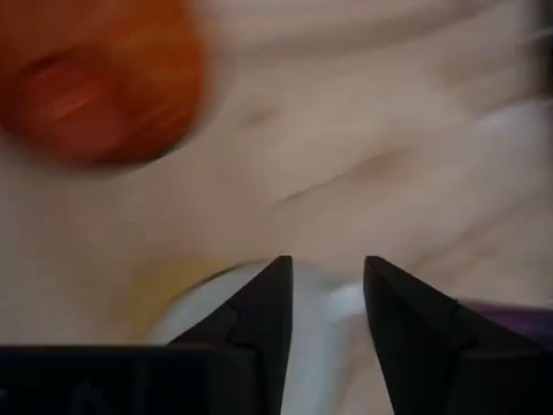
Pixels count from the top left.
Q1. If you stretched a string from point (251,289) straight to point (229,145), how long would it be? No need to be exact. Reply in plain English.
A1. The distance from point (251,289) to point (229,145) is 0.26 meters.

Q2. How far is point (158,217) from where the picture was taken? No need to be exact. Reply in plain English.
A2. By my estimate, point (158,217) is 0.28 meters from the camera.

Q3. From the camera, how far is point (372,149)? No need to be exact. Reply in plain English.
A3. The estimated depth of point (372,149) from the camera is 0.41 meters.

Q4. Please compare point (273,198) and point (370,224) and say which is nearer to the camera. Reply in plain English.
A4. Out of point (273,198) and point (370,224), closest to the camera is point (273,198).

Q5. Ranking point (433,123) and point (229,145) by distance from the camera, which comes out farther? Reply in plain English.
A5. Out of point (433,123) and point (229,145), the one further from the camera is point (433,123).

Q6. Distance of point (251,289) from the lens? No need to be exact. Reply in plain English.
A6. From the lens, point (251,289) is about 0.08 meters away.

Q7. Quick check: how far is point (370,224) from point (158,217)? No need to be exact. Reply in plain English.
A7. The direct distance between point (370,224) and point (158,217) works out to 0.24 meters.

